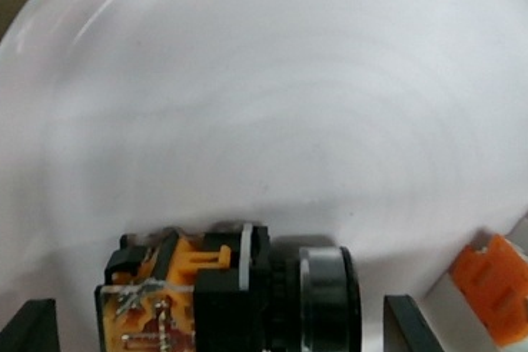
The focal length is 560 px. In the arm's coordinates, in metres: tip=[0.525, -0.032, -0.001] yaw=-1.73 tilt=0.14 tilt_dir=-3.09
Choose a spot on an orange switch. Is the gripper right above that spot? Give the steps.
Orange switch: pixel (223, 309)
Going straight down, the gripper lands at: (220, 306)
Offset right in the image ≈ 0.002 m
Offset up in the image ≈ 0.015 m
Image right, in the arm's axes = (cos(yaw), sin(yaw)) = (cos(-1.73), sin(-1.73)) = (-0.159, -0.987)
Image up, in the arm's axes = (-sin(yaw), cos(yaw)) = (0.987, -0.159)
Move = offset right × image right + offset up × image up = 0.002 × (-0.159, -0.987) + 0.015 × (0.987, -0.159) = (0.014, -0.004) m
Goal = tip + move = (0.525, -0.032) + (0.014, -0.004) = (0.539, -0.036) m
Length of the move = √(0.014² + (-0.004)²) = 0.015 m
Lined up (within 0.02 m)? 0.015 < 0.02, so yes
